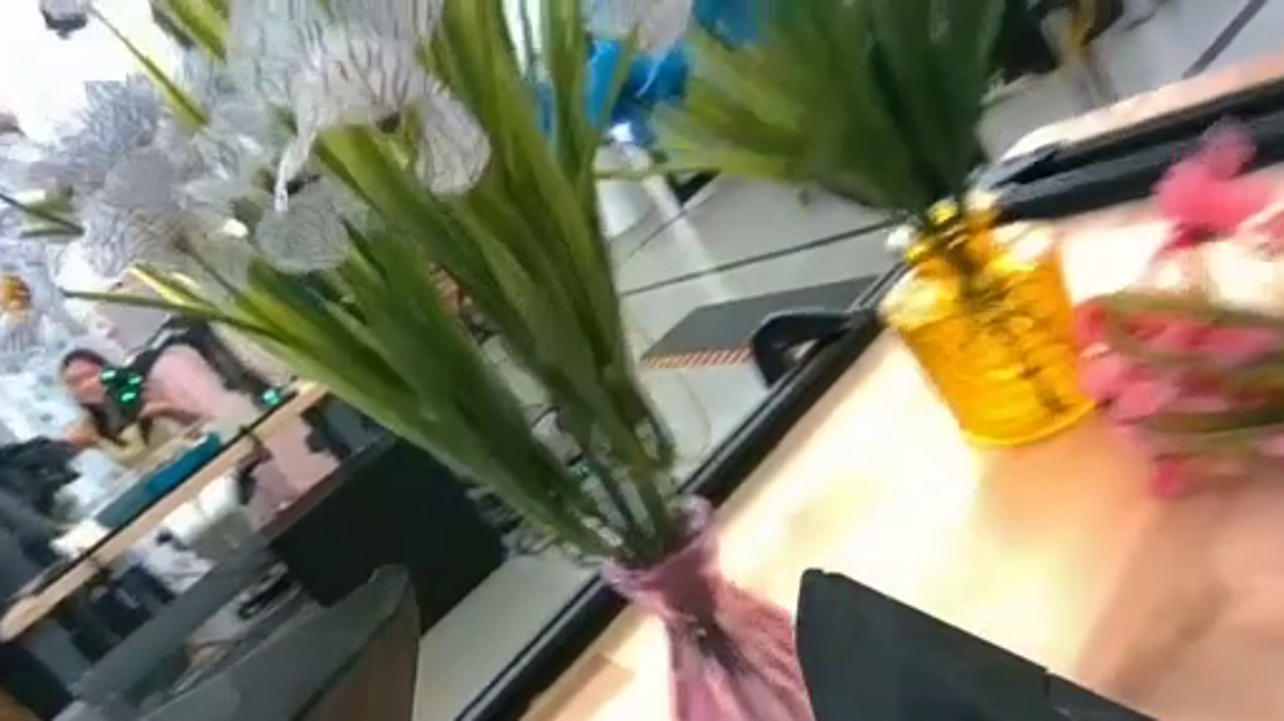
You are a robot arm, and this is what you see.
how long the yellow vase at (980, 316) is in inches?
My estimate is 4.0 in.

